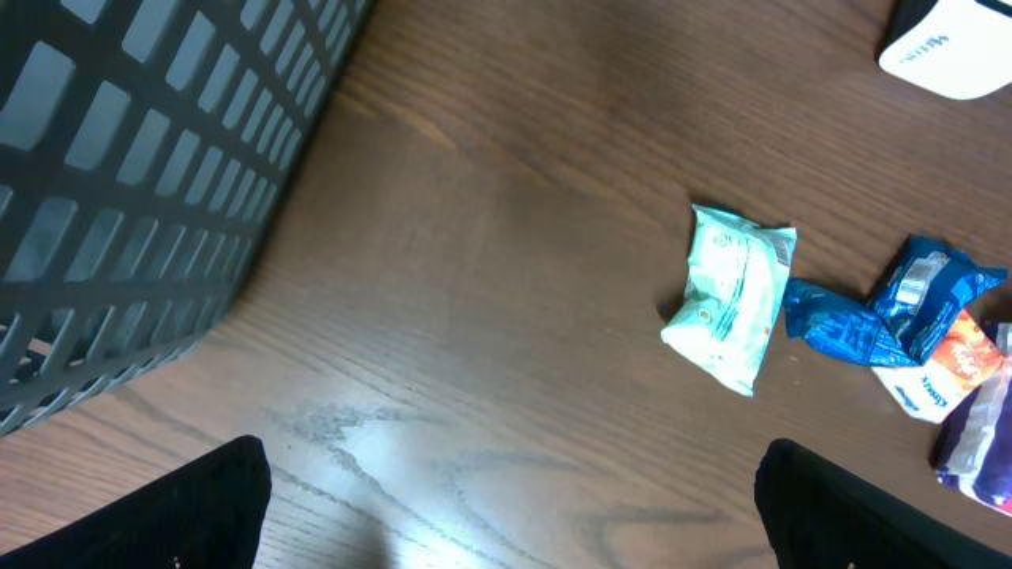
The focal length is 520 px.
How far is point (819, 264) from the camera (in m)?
0.387
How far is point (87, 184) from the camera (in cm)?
15.9
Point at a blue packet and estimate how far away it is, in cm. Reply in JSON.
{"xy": [936, 283], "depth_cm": 35.5}
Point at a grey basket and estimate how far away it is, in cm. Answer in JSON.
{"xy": [163, 92], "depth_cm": 17.5}
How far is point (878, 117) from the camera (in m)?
0.393
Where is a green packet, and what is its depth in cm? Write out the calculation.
Position in the image: (718, 331)
Opposite edges: (708, 370), (746, 219)
Span in pixels = sqrt((746 - 708)^2 + (370 - 219)^2) = 156 px
Physical span ≈ 11.3 cm
Depth = focal length * physical span / span in pixels = 520 * 11.3 / 156 = 37.7 cm
